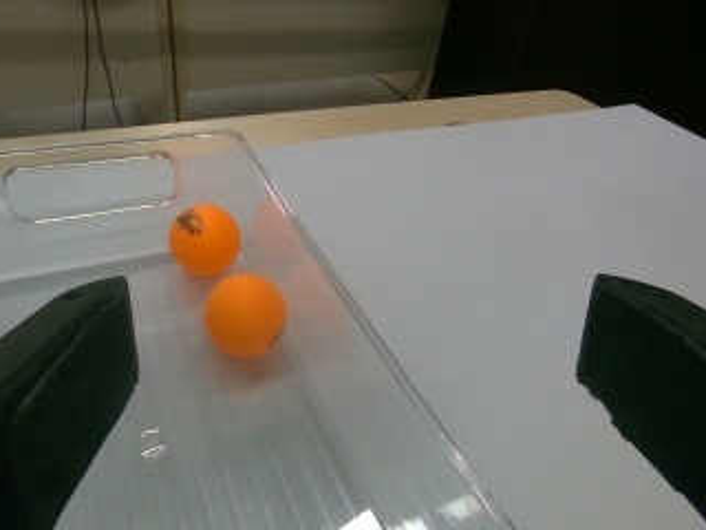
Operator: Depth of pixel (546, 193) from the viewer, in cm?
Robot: 42.6 cm
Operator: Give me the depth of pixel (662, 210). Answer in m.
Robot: 0.435 m
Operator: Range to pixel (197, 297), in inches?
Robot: 10.5 in
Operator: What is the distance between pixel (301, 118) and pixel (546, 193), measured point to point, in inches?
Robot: 9.8 in
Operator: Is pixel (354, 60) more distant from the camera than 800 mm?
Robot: yes
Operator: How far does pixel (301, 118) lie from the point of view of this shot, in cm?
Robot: 50.0 cm
